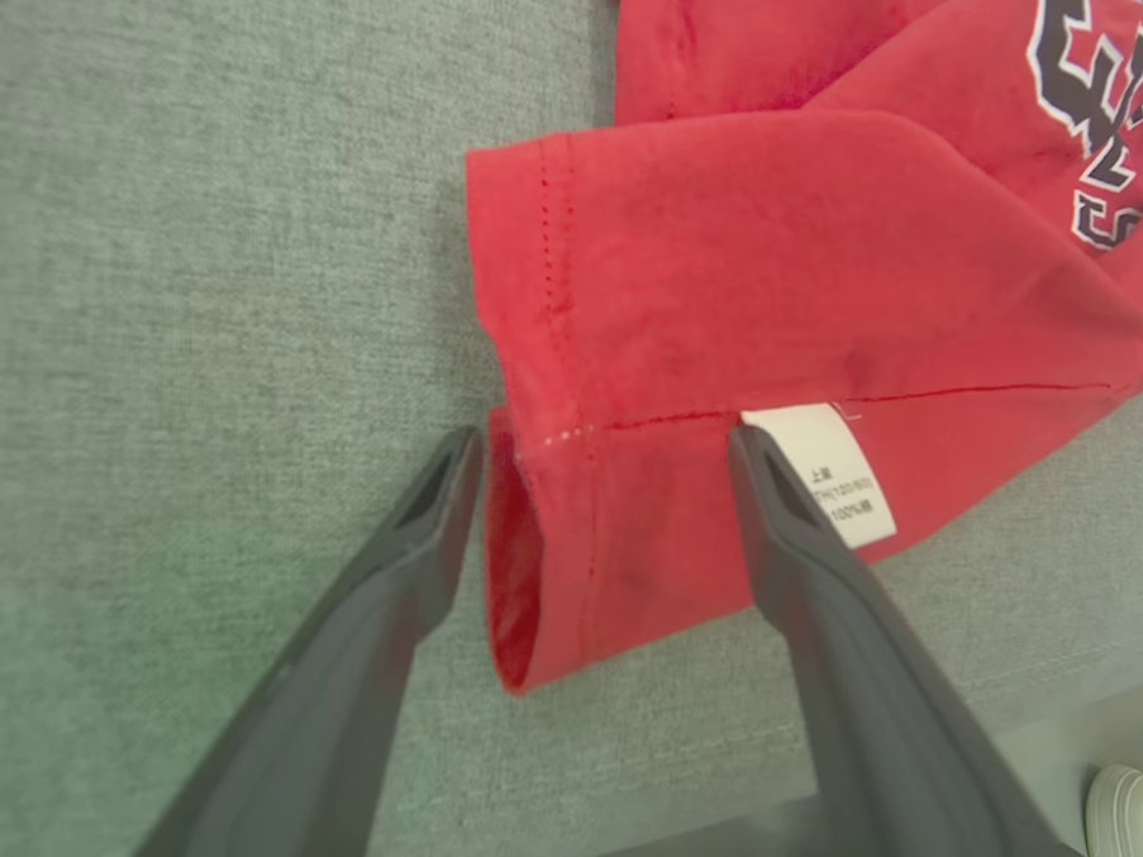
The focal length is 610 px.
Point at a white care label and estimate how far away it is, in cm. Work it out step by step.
Pixel: (839, 476)
Edge pixels: (782, 407), (890, 535)
Size in pixels = sqrt((890 - 782)^2 + (535 - 407)^2) = 167 px
Physical size ≈ 3.6 cm
Distance = focal length * physical size / size in pixels = 610 * 3.6 / 167 = 13.1 cm
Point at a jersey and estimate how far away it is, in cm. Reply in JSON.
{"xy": [800, 251], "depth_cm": 12.7}
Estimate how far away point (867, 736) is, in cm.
6.1
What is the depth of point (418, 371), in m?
0.11
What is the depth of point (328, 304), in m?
0.10
